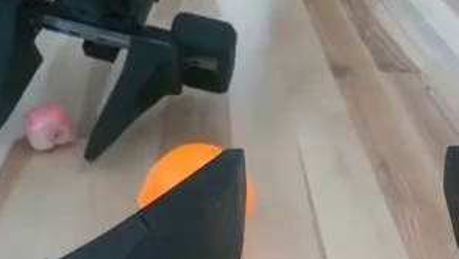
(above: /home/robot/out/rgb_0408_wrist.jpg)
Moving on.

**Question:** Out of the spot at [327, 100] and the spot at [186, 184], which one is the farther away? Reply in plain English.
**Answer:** The spot at [327, 100] is further.

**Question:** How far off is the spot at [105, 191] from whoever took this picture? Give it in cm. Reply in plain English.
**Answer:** That's 29.4 cm.

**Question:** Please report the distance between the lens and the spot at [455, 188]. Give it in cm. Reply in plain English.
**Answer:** Around 9.6 cm.

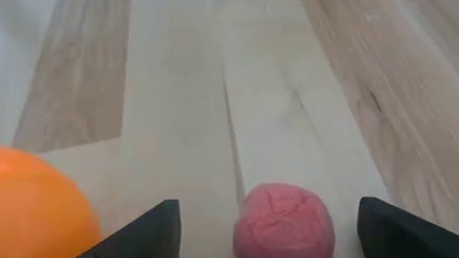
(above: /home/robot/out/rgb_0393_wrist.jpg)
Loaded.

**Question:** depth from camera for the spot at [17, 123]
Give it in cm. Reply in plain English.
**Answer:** That's 16.4 cm.

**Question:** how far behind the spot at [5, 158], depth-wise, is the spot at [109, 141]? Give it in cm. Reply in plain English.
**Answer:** About 5.6 cm.

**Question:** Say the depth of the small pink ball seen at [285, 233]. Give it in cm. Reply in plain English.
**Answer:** Looks like 9.1 cm.

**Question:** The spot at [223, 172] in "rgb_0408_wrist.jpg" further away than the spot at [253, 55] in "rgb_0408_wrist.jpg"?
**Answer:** No

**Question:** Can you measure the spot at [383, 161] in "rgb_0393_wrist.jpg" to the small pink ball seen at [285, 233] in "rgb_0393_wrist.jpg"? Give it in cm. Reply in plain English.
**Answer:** It's about 5.1 cm.

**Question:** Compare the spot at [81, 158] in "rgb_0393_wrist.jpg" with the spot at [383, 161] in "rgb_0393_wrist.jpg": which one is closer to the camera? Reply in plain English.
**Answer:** Going with the spot at [383, 161] in "rgb_0393_wrist.jpg".

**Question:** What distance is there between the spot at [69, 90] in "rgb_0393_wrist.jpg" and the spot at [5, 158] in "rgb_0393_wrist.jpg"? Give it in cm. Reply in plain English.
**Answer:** It comes to 8.6 cm.

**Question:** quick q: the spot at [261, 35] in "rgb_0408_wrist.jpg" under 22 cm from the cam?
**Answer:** No

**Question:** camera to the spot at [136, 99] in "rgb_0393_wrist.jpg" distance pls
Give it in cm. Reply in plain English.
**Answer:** It's about 16.3 cm away.

